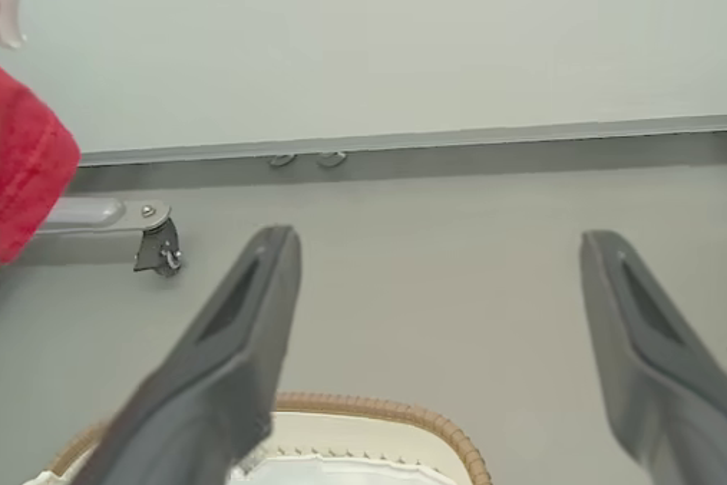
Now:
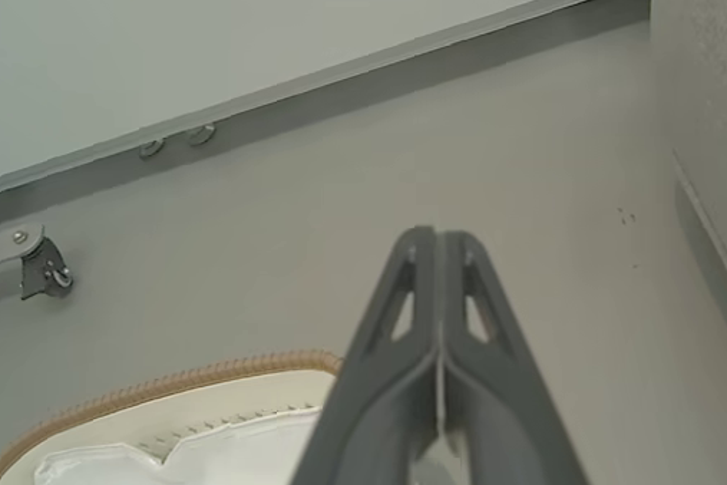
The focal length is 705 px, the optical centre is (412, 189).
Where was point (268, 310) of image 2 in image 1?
[363, 349]
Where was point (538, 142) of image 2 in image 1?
[668, 257]
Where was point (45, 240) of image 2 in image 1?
[168, 220]
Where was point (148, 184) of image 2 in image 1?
[270, 193]
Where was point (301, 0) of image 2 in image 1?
[470, 62]
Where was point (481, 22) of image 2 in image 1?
[635, 124]
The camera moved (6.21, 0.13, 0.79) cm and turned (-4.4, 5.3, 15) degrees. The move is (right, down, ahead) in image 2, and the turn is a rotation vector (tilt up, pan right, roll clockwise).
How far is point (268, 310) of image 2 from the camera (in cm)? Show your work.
Match in image 1: (363, 349)
Lens distortion: small
Without the rotation = (363, 349) rotated by (4.4, -5.3, -15) degrees = (335, 310)
Parallax in x = 335 - 268 = 67 px
Pixels from centre = 335 - 412 = -77 px
Depth = (focal length · move right - pixels from centre · move ahead) / parallax = (705 · 6.21 - (-77) · 0.79) / 67 = (4378.05 - (-60.83)) / 67 = 4438.88 / 67 = 66.3 cm
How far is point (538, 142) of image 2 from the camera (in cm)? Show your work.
Match in image 1: (668, 257)
Lens distortion: small
Without the rotation = (668, 257) rotated by (4.4, -5.3, -15) degrees = (598, 144)
Parallax in x = 598 - 538 = 60 px
Pixels from centre = 598 - 412 = 186 px
Depth = (focal length · move right - pixels from centre · move ahead) / parallax = (705 · 6.21 - 186 · 0.79) / 60 = (4378.05 - 146.94) / 60 = 4231.11 / 60 = 70.5 cm
